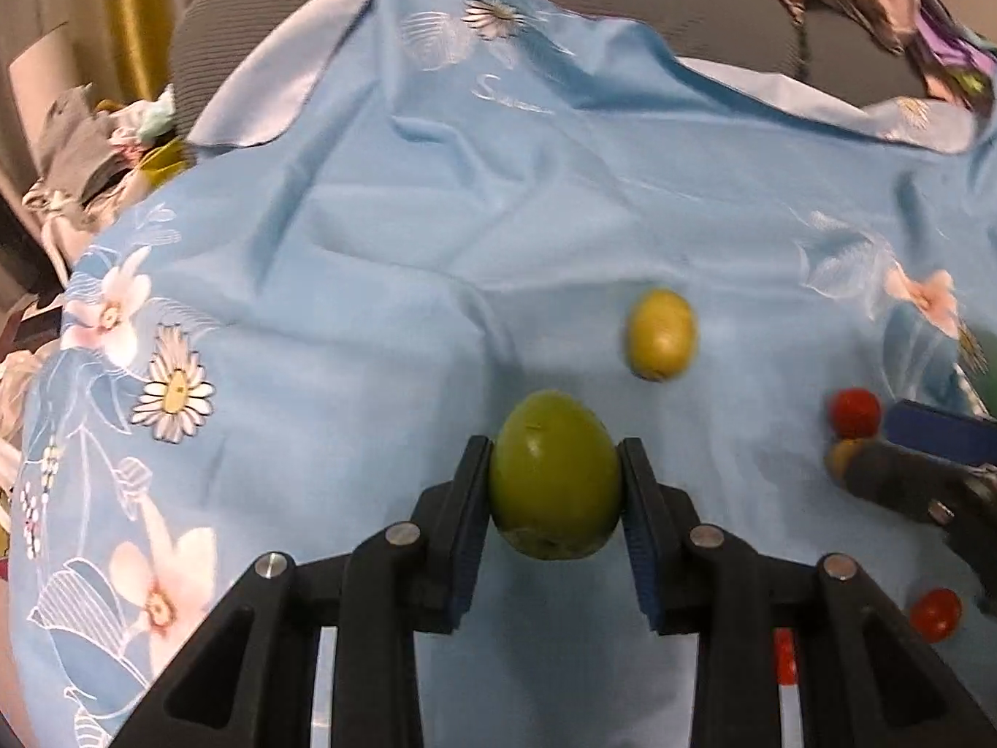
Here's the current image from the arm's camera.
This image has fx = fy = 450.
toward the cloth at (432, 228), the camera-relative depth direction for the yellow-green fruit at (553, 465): farther
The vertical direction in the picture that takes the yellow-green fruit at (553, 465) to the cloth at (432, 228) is up.
